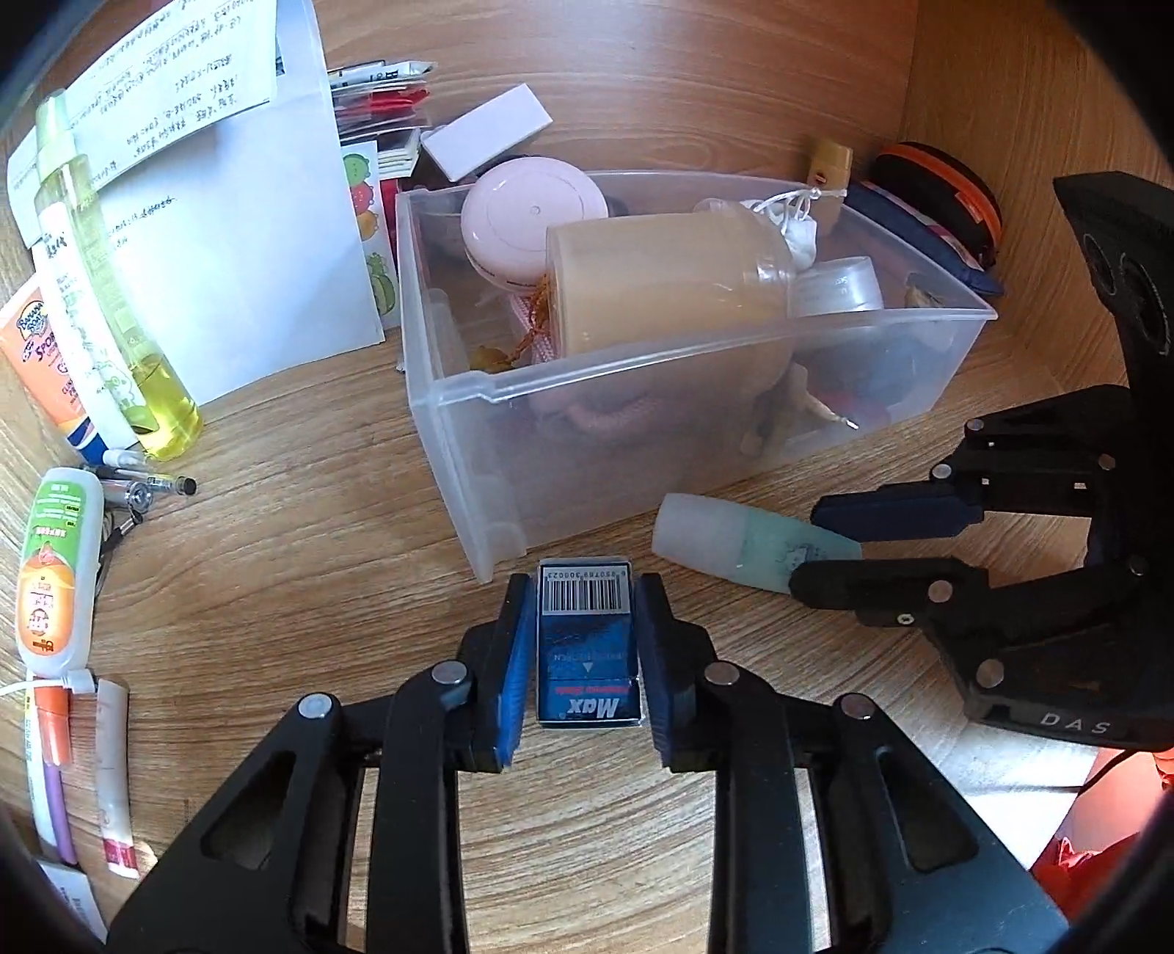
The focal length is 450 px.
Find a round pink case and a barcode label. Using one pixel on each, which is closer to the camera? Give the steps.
Round pink case: pixel (532, 216), depth ≈ 15.9 cm
Barcode label: pixel (586, 594), depth ≈ 12.0 cm
Compare the depths: 12.0 < 15.9
Closer: barcode label
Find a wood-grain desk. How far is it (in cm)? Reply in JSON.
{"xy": [293, 572], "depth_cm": 13.5}
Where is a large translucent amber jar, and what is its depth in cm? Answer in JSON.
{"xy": [660, 286], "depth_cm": 11.0}
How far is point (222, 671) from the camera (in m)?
0.108
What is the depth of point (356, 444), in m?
0.174
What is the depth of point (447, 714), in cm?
6.8
